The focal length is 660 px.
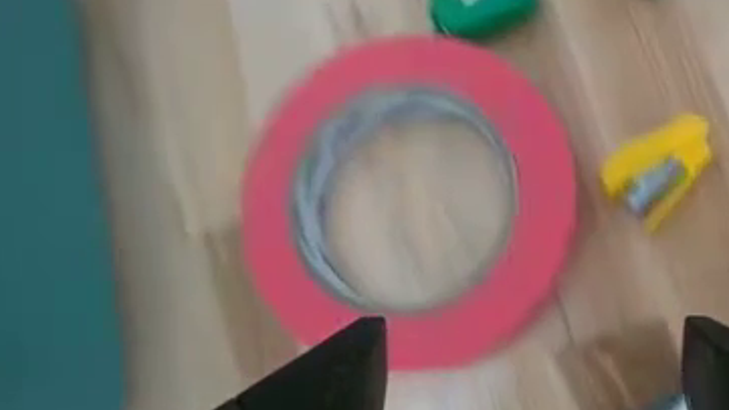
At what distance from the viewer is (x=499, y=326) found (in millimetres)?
201

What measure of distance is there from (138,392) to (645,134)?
0.714ft

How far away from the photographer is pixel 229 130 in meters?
0.285

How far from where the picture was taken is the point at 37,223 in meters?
0.246

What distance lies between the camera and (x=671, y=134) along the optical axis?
7.91 inches

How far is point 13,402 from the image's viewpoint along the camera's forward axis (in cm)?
21.5

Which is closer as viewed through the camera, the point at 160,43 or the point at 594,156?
the point at 594,156

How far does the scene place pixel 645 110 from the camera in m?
0.222

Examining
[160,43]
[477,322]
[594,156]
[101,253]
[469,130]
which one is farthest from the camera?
[160,43]

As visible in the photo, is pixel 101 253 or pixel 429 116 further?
pixel 101 253

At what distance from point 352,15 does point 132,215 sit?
0.406ft

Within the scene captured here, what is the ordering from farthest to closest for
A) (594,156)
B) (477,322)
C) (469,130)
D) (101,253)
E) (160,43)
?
(160,43) → (101,253) → (469,130) → (594,156) → (477,322)

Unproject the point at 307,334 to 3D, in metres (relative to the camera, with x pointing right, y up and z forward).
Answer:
(-0.018, -0.043, 0.224)

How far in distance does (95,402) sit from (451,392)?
5.08 inches

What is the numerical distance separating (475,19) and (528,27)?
2.3 centimetres

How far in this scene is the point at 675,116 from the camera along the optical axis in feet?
0.714

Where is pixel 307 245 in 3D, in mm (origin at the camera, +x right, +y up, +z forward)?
(-19, -14, 238)

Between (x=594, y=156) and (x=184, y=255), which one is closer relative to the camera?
(x=594, y=156)

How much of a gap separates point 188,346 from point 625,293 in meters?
0.168

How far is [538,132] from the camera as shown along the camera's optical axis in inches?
8.30

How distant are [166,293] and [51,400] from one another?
5.9 cm

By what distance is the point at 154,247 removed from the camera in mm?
285

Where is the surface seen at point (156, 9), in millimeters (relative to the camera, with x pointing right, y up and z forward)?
(-91, 87, 316)
